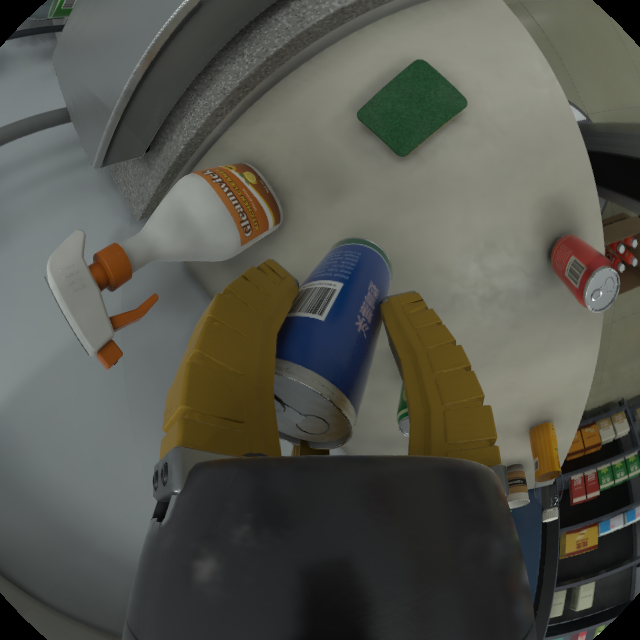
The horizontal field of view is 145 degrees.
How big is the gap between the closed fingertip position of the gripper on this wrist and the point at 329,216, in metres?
0.20

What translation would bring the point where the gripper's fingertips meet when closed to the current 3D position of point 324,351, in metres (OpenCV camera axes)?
(-0.004, 0.007, -0.049)

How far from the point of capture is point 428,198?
0.24 metres

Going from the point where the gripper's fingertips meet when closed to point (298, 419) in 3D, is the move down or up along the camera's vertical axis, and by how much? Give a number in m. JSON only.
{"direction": "down", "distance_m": 0.035}

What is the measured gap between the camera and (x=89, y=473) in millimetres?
197

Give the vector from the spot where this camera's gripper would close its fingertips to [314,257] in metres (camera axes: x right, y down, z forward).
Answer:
(-0.013, -0.087, 0.197)

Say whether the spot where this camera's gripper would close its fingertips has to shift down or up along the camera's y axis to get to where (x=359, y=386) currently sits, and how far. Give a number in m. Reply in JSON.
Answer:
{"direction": "down", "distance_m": 0.021}

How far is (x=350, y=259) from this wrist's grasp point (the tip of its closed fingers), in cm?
4.0

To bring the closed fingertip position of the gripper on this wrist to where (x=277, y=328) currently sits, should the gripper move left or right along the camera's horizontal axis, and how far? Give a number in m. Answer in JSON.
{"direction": "left", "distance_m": 0.020}

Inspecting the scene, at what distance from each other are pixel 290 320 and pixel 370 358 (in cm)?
3.8

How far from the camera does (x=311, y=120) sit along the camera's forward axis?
0.22 metres

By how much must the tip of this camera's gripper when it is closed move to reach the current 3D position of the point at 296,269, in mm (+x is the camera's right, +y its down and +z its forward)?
(-39, -75, 219)

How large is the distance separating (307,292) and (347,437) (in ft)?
0.21

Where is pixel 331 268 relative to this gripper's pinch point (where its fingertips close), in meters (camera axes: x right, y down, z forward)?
(0.000, -0.031, -0.002)

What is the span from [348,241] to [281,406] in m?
0.12

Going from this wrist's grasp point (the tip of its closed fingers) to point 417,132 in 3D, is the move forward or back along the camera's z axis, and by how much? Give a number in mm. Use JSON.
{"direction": "forward", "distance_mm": 41}

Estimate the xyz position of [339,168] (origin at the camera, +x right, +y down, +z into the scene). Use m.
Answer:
(0.022, -0.172, 0.252)

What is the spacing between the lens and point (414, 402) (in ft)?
0.23

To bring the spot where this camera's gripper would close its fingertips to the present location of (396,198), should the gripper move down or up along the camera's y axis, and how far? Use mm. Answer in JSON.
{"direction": "up", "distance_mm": 139}

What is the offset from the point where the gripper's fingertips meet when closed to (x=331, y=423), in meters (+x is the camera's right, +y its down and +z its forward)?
(-0.002, 0.035, -0.046)
